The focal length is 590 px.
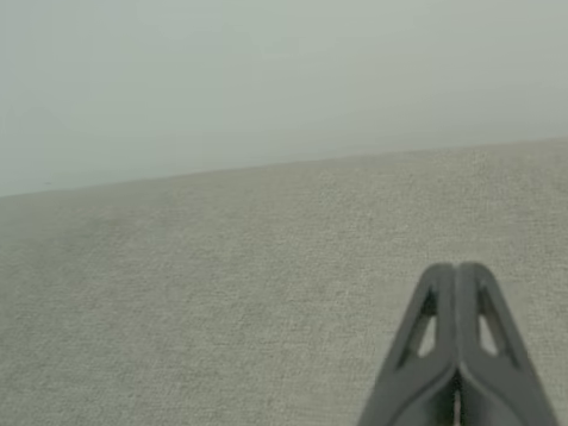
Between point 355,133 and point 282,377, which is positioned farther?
point 355,133

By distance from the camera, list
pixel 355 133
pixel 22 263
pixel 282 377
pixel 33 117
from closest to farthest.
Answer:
pixel 282 377
pixel 22 263
pixel 355 133
pixel 33 117

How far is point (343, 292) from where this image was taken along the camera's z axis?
34.1cm

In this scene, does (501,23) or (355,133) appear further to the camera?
(355,133)

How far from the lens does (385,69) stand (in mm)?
632

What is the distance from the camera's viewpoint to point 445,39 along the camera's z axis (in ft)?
1.934

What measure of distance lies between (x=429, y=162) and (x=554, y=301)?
0.209 meters

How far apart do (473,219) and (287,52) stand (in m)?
0.367

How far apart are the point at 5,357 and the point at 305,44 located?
0.414 metres

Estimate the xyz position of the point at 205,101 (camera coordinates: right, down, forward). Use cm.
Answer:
(-8.6, -13.0, 74.0)

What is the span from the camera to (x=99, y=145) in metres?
0.837

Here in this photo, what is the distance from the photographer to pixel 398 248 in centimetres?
36.2

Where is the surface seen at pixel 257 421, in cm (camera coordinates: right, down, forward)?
(-1.2, 9.8, 28.3)

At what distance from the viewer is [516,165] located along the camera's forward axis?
0.415m

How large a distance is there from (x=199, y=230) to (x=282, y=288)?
12.2cm

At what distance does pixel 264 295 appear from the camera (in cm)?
36.5

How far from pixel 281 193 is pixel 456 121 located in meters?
0.253

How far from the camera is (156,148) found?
31.66 inches

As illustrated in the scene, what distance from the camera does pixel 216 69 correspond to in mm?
711

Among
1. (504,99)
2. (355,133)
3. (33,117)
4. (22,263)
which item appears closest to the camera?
(22,263)

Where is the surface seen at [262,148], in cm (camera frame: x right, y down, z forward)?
(-2.2, -7.8, 74.4)

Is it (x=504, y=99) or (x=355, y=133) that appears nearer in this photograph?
(x=504, y=99)

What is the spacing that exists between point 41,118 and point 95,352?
1.801ft
